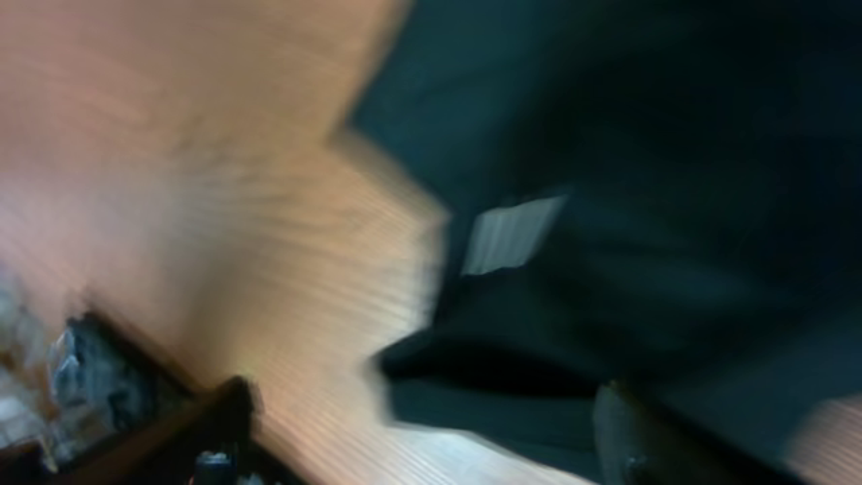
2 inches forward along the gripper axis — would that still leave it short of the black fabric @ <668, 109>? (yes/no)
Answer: yes
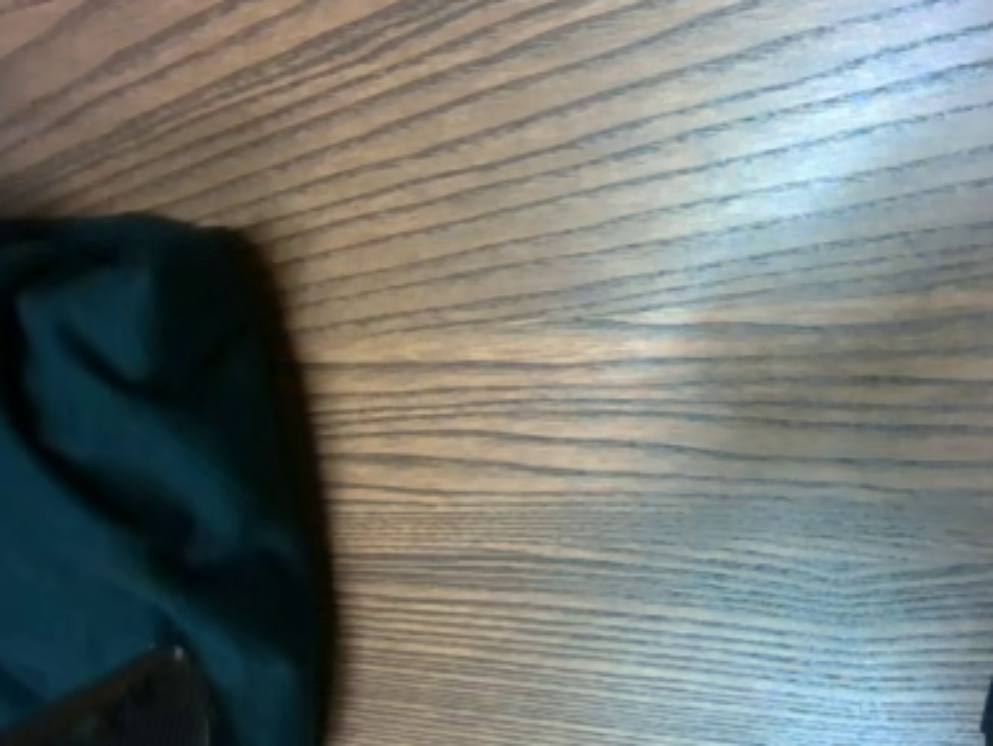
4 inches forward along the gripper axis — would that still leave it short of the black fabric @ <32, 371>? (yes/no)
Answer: yes
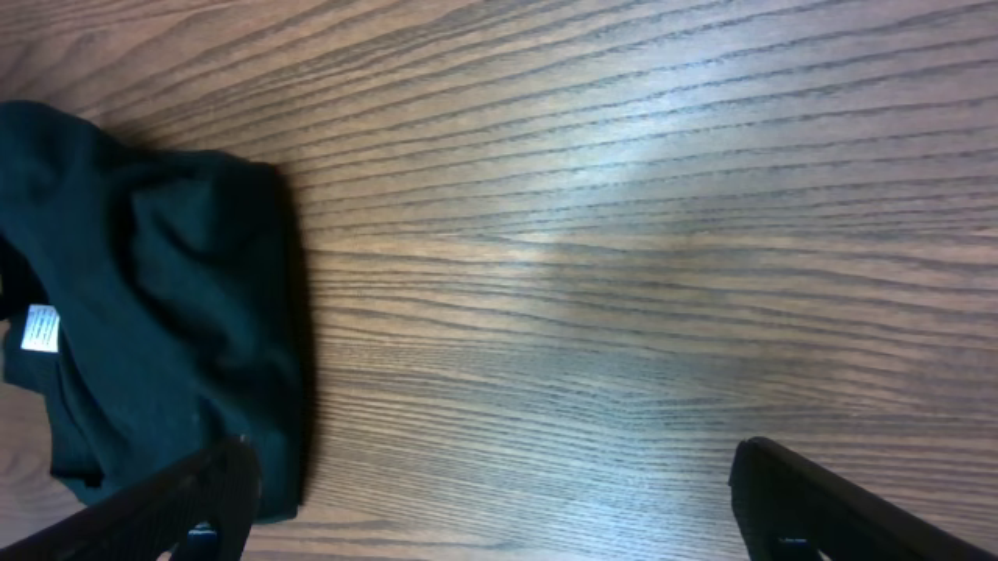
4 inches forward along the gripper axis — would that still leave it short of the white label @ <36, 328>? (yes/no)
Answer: yes
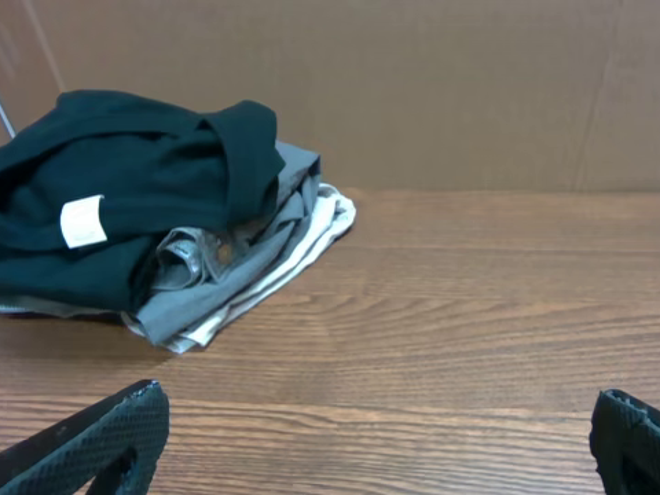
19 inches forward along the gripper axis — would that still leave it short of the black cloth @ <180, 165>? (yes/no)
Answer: no
